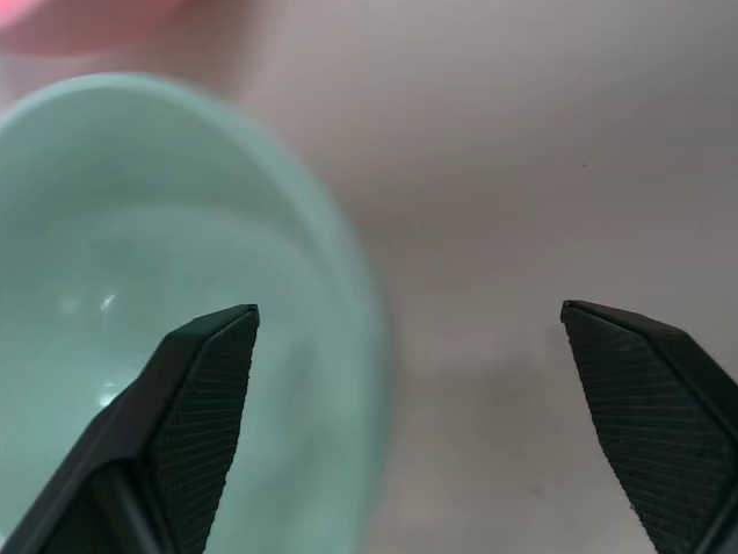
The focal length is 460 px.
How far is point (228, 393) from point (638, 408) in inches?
2.79

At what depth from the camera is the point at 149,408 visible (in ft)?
0.203

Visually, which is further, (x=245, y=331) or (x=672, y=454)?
(x=245, y=331)

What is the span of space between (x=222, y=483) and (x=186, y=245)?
0.078m

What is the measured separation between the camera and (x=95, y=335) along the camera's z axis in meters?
0.143

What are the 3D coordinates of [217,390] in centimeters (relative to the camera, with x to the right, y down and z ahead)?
(-2.6, 1.9, 7.7)

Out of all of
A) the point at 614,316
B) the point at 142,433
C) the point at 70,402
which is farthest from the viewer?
the point at 70,402

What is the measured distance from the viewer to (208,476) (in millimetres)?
73

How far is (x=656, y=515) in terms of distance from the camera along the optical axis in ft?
0.236

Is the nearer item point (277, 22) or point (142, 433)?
point (142, 433)

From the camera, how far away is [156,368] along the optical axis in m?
0.069

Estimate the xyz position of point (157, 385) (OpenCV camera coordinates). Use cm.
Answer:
(-3.0, 1.6, 6.5)

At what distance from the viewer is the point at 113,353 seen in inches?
5.64

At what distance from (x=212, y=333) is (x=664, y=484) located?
7.6 cm

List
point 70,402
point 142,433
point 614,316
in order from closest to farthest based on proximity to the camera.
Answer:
point 142,433
point 614,316
point 70,402

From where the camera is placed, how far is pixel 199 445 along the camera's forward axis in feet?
0.228

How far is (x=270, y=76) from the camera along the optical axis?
143 mm

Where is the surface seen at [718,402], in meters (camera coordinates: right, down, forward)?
(0.048, 0.017, 0.062)

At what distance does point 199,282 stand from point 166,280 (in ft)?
0.046

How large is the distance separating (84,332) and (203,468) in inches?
3.85

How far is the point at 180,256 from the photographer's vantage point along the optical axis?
13.7cm
